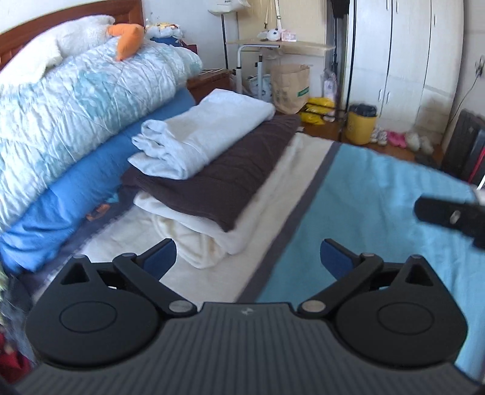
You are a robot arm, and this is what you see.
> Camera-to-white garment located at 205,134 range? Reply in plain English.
The white garment located at 205,134 is at a depth of 37.9 centimetres.
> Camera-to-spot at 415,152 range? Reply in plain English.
The spot at 415,152 is at a depth of 143.1 centimetres.
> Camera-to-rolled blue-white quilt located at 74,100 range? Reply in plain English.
The rolled blue-white quilt located at 74,100 is at a depth of 33.5 centimetres.
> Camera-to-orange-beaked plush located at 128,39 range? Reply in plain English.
The orange-beaked plush located at 128,39 is at a depth of 38.4 centimetres.
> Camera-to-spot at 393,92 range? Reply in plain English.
The spot at 393,92 is at a depth of 142.9 centimetres.
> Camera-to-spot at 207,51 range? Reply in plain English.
The spot at 207,51 is at a depth of 147.6 centimetres.
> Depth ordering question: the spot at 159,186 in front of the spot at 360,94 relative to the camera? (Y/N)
Y
